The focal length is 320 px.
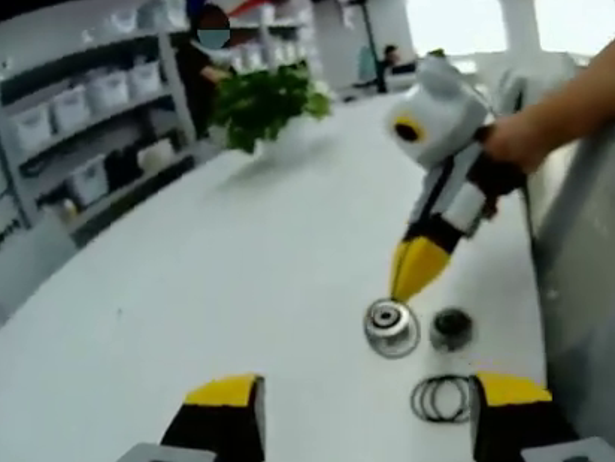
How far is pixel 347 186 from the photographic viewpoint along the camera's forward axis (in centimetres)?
64.2

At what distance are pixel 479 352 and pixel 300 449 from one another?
0.571 feet

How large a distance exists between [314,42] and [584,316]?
4.972m

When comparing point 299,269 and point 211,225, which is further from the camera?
point 211,225

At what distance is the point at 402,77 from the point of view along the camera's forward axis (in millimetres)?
3235

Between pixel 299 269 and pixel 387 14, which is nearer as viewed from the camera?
pixel 299 269

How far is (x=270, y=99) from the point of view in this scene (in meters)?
0.794

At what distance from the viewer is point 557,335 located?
0.737 feet

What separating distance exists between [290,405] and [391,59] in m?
4.492

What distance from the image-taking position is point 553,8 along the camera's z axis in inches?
110.28

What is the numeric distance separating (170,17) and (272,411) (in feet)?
9.780

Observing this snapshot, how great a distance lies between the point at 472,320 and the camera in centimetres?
24.4

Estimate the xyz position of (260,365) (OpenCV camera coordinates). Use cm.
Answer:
(-5.2, 13.6, 30.1)

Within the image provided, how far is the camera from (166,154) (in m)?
2.455

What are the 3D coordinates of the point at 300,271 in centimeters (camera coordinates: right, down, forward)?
(-1.0, 5.4, 42.6)

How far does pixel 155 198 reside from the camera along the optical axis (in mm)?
1085

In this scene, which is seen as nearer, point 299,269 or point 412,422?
point 412,422

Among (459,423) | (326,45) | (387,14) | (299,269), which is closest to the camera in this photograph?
(459,423)

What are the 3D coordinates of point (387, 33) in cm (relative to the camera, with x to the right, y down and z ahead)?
(119.2, -326.9, 438.2)

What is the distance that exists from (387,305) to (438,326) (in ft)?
0.185

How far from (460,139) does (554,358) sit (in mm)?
224

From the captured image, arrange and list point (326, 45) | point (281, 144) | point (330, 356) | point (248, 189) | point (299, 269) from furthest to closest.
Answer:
1. point (326, 45)
2. point (281, 144)
3. point (248, 189)
4. point (299, 269)
5. point (330, 356)

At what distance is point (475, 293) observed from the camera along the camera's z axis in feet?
0.959
